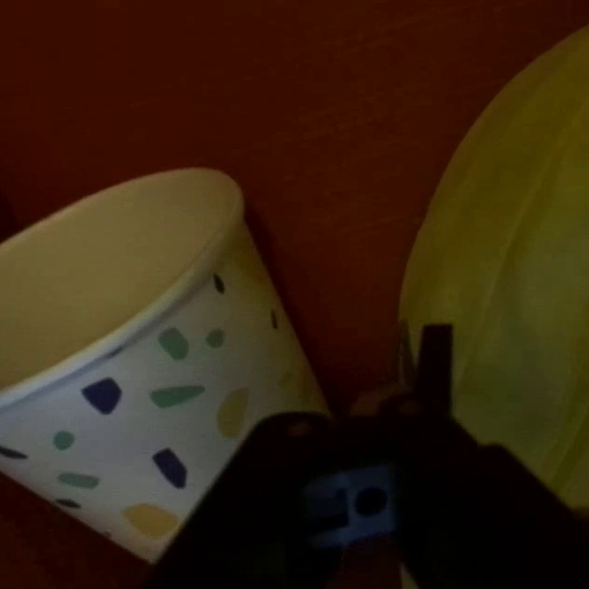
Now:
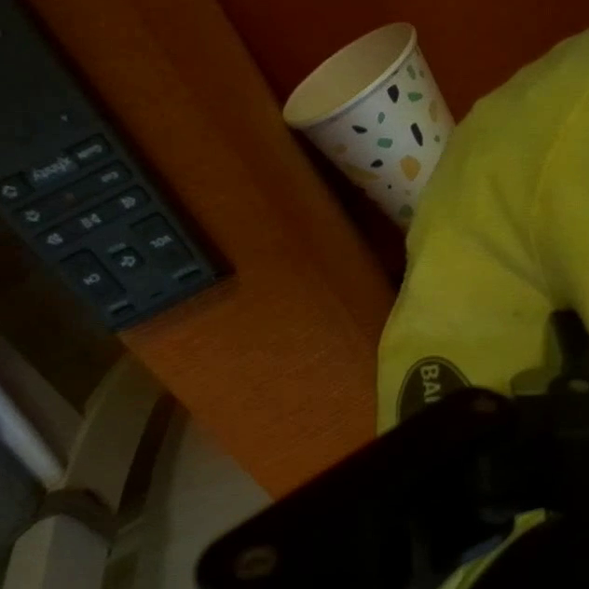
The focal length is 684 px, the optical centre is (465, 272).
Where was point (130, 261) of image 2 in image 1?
out of view
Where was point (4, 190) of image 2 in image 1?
out of view
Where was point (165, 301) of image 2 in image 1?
out of view
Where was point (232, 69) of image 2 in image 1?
out of view
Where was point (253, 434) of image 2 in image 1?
out of view
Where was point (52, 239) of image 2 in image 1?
out of view
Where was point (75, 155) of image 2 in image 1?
out of view
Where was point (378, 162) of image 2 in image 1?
[57, 501]
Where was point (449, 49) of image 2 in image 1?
[349, 227]
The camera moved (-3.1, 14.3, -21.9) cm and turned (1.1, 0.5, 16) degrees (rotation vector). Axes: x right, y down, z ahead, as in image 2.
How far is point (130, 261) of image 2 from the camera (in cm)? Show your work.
In image 1: out of view, so can't triangulate
Estimated depth: about 22.0 cm
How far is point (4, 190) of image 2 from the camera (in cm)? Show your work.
In image 1: out of view, so can't triangulate
Estimated depth: about 19.8 cm
